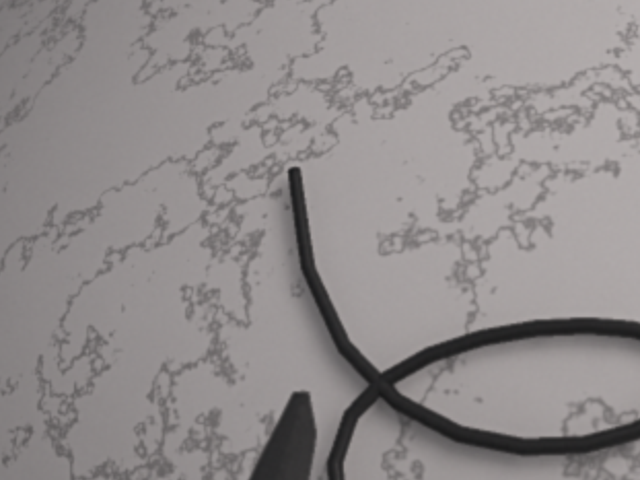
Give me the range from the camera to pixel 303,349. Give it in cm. Around 18.2 centimetres.
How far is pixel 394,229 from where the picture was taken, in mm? 188 millimetres, roughly.
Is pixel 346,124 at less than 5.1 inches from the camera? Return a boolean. false
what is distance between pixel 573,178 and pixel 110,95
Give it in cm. Estimated: 20.8 centimetres.
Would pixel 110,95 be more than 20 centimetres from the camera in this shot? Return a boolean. true
